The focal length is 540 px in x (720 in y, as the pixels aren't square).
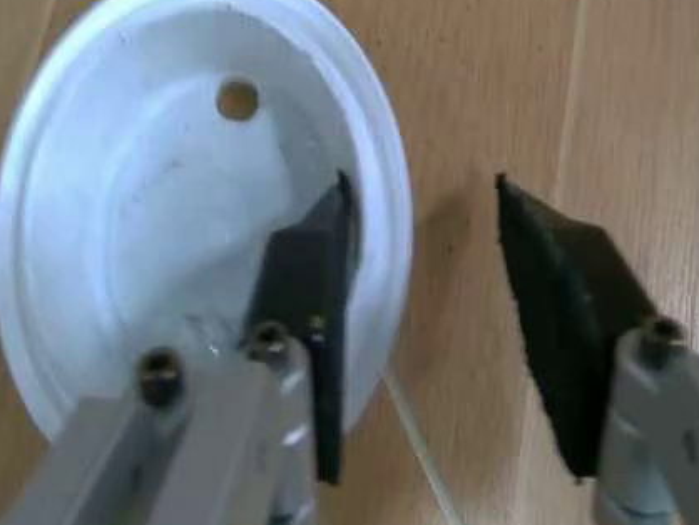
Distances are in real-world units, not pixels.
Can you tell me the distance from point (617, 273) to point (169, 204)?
110 millimetres

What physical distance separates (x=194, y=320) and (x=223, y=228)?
19mm

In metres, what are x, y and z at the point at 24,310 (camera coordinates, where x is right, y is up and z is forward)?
(-0.077, -0.008, 0.129)

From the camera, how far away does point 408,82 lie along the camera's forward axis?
0.492ft

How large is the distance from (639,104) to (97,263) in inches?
6.03

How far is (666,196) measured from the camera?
146 mm

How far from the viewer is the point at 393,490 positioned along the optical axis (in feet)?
0.455

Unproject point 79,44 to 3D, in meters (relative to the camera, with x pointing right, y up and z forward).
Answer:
(-0.067, 0.041, 0.134)

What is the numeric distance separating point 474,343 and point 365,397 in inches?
1.28

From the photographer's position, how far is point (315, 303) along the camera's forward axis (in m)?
0.097

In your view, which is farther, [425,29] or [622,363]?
[425,29]

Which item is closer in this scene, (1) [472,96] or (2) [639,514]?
(2) [639,514]

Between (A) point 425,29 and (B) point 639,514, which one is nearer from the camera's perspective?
(B) point 639,514

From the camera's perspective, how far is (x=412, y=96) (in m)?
0.150

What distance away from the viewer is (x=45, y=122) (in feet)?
0.433

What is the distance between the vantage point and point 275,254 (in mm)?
107

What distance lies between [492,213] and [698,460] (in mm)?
80

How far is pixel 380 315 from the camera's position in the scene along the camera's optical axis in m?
0.131

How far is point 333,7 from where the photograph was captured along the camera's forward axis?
0.152 m

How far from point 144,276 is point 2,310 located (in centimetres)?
3.2

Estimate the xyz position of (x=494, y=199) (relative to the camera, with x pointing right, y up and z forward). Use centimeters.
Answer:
(4.0, 1.3, 14.7)
